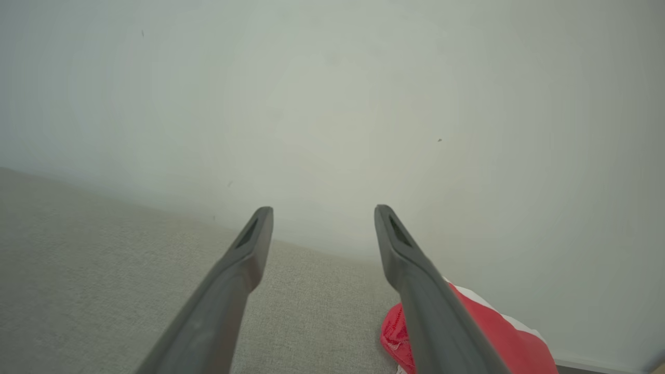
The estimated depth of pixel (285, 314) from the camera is 26.9 cm.
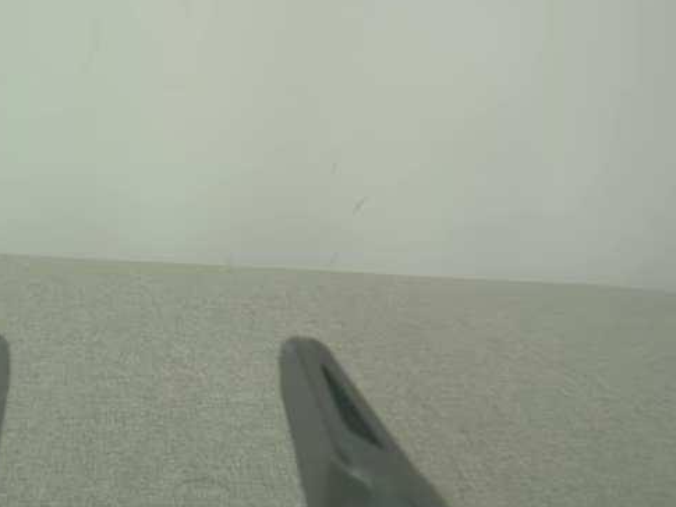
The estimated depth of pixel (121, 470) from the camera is 26.1 cm.
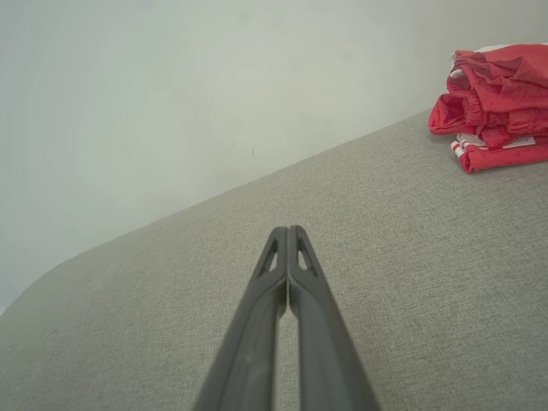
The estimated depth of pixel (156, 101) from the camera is 60.1 cm.
